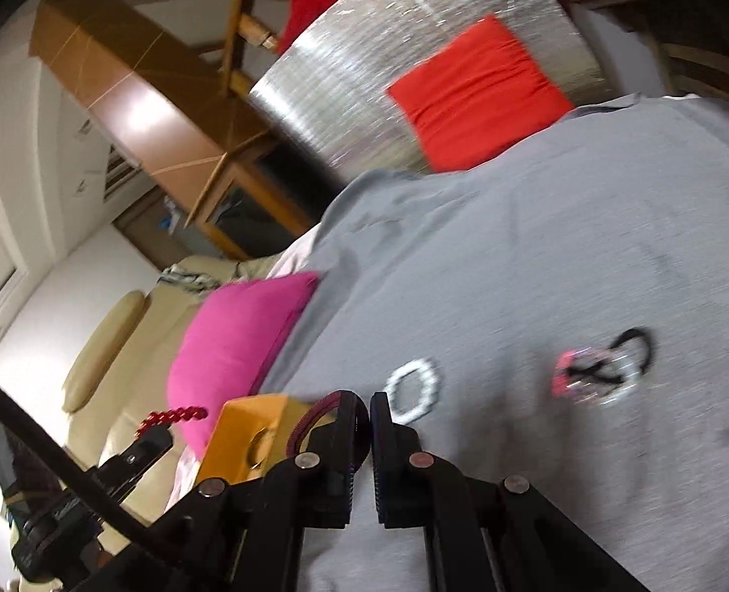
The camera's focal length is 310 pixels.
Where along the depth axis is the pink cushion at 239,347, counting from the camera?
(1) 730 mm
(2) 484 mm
(2)
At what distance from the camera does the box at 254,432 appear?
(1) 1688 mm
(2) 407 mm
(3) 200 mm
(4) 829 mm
(2)
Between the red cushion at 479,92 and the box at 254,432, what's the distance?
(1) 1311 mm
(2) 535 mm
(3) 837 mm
(3)
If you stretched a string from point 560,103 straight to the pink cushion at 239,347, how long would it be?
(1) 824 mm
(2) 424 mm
(1)
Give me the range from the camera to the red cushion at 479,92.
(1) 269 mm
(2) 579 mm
(2)
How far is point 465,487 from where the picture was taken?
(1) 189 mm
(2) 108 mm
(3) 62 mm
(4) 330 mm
(3)
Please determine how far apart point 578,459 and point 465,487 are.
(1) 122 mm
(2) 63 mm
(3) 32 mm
(1)
